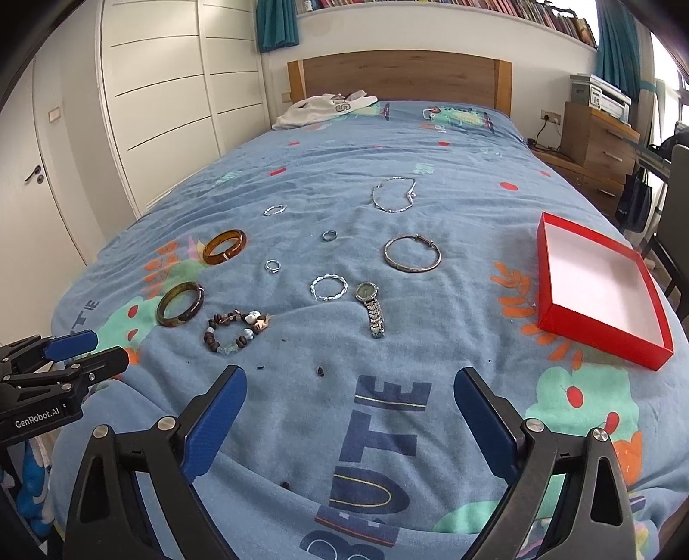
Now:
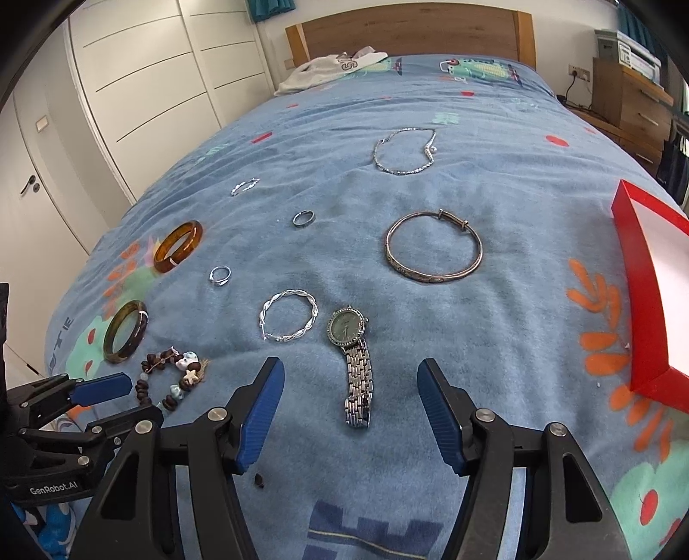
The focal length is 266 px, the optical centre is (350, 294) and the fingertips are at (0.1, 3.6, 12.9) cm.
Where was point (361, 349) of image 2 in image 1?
[375, 302]
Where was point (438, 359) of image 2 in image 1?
[416, 303]
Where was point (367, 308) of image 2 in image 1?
[376, 282]
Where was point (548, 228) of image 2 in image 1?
[482, 245]
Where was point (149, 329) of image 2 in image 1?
[209, 300]
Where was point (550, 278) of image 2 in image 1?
[479, 270]
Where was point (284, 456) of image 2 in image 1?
[336, 353]
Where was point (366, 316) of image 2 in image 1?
[377, 286]
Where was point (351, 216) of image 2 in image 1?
[362, 235]
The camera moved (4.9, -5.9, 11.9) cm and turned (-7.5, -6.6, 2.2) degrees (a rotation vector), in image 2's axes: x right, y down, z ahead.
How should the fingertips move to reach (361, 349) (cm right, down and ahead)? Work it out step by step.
Match in image 1: (375, 302)
Lens distortion: small
Corrected for the turn = (375, 302) rotated by (7.5, 6.6, -2.2) degrees = (406, 265)
Disparity in y = 265 - 349 = -84 px
Pixels from centre = 265 - 294 = -29 px
Depth = (focal length · move down - pixels from centre · move ahead) / disparity = (266 · (-5.9) - (-29) · 11.9) / (-84) = (-1569.4 - (-345.1)) / (-84) = -1224.3 / (-84) = 14.6 cm
Right of the camera = (x - centre x) · depth / focal length = (361 - 350) · 14.6 / 266 = 0.6 cm
Down from the camera = (y - centre y) · depth / focal length = (349 - 294) · 14.6 / 266 = 3.0 cm
Offset = (right, down, depth) - fingertips = (0.6, 3.0, 14.6) - (0.1, 3.6, 12.9) = (0.5, -0.6, 1.7) cm
Would closing now pinch that exact spot? no
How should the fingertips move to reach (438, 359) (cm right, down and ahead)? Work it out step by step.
Match in image 1: (416, 303)
Lens distortion: small
Corrected for the turn = (416, 303) rotated by (7.5, 6.6, -2.2) degrees = (450, 264)
Disparity in y = 264 - 359 = -95 px
Pixels from centre = 264 - 294 = -30 px
Depth = (focal length · move down - pixels from centre · move ahead) / disparity = (266 · (-5.9) - (-30) · 11.9) / (-95) = (-1569.4 - (-357)) / (-95) = -1212.4 / (-95) = 12.8 cm
Right of the camera ≈ 4.4 cm
Down from the camera ≈ 3.3 cm
Offset = (right, down, depth) - fingertips = (4.4, 3.3, 12.8) - (0.1, 3.6, 12.9) = (4.3, -0.3, -0.1) cm
Would closing now pinch that exact spot? maybe
